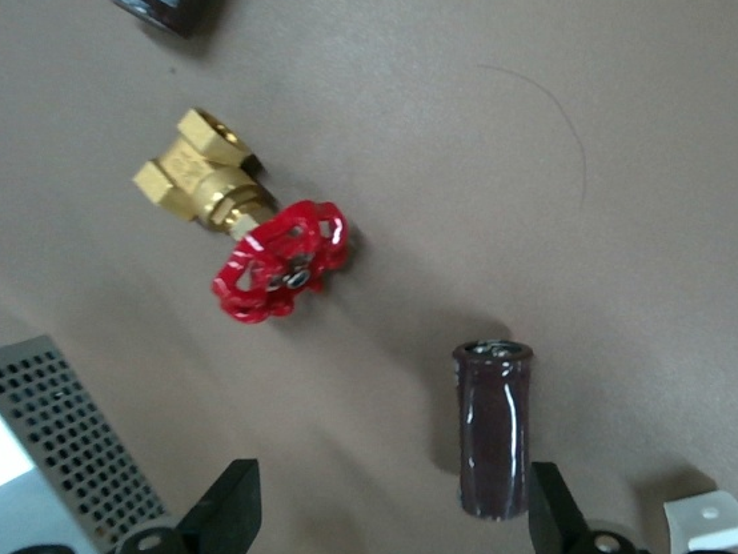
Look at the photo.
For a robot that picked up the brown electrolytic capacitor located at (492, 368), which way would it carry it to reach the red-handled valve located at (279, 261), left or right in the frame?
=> Left
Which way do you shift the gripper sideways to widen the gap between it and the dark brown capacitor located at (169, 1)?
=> Right
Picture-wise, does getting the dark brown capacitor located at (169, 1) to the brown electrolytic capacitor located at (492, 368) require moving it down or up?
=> Down
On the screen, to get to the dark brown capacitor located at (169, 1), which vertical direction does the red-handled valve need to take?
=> Up
